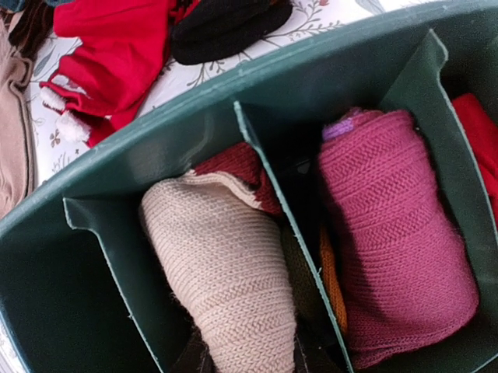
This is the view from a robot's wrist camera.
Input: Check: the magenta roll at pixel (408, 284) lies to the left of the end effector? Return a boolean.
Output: False
